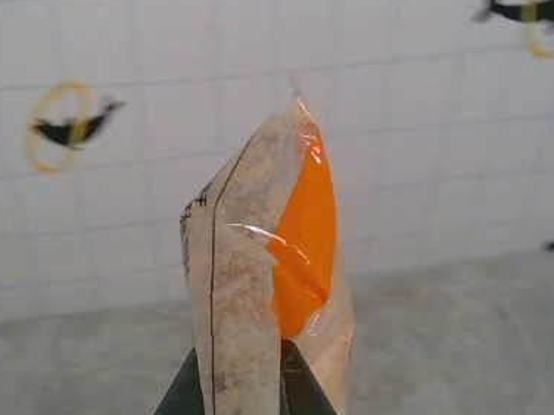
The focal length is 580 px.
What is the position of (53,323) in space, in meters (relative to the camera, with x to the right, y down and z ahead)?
(-0.265, 0.137, 0.675)

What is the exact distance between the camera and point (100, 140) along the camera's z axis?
591 mm

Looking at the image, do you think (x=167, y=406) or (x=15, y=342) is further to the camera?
(x=15, y=342)

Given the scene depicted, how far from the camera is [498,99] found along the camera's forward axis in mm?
671

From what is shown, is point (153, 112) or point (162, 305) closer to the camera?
point (153, 112)

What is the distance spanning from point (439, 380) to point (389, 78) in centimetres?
32.1

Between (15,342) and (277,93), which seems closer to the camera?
(277,93)

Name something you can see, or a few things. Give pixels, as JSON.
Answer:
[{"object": "packet", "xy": [268, 259]}]

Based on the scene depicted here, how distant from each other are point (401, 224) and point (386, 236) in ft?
0.078

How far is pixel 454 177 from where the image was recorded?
722 millimetres

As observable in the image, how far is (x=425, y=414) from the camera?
0.587 metres

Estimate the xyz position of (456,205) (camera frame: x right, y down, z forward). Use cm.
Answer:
(22.5, -0.3, 74.7)

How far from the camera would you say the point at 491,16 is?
24.02 inches

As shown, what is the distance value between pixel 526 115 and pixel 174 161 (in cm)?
41.4

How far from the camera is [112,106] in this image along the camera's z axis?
0.573 m

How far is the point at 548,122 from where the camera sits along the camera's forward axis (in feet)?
2.315

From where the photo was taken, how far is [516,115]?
0.689 meters

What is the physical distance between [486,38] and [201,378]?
628 mm
